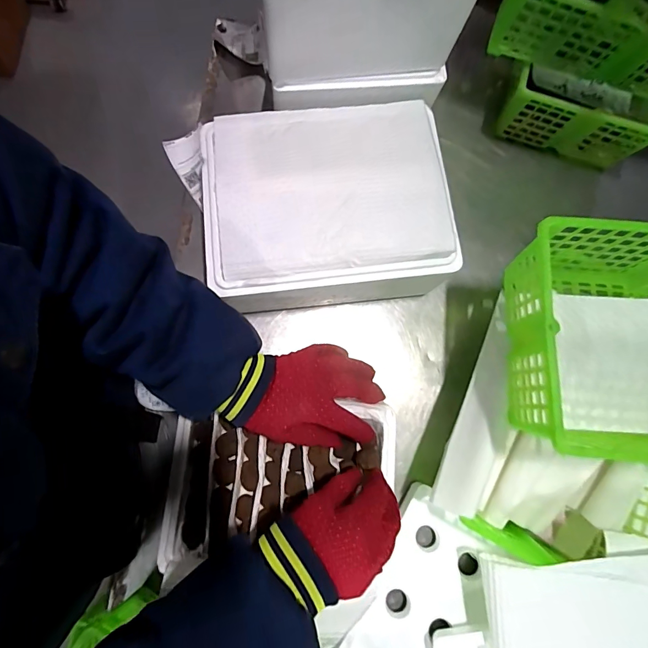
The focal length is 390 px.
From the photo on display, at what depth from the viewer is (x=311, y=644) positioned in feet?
0.945

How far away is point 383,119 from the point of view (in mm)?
484

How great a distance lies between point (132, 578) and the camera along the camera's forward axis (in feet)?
1.574

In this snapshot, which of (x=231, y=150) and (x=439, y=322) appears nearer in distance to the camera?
(x=231, y=150)

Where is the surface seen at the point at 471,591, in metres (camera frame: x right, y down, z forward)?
(0.171, 0.313, 0.492)

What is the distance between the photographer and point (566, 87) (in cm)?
61.9

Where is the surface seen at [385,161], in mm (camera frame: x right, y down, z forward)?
(71, -196, 464)

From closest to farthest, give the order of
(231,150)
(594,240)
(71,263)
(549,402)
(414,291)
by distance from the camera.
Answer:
1. (71,263)
2. (549,402)
3. (594,240)
4. (231,150)
5. (414,291)

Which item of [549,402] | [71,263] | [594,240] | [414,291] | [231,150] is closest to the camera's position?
[71,263]

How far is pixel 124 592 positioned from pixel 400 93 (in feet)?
2.374

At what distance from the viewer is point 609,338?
0.464 meters

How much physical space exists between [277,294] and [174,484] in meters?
0.230

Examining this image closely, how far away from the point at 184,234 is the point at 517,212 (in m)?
0.498

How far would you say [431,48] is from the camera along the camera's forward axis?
1.521 ft

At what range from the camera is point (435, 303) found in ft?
1.870

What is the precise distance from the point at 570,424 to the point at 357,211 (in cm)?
32.7

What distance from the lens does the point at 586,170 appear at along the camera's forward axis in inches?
24.40

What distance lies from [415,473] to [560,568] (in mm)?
168

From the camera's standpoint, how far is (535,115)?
0.565 metres

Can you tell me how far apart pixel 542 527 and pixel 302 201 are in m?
0.479

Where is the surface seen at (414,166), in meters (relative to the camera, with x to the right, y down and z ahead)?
(0.105, -0.188, 0.463)

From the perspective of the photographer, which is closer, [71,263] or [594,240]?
[71,263]

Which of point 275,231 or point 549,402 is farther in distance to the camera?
point 275,231
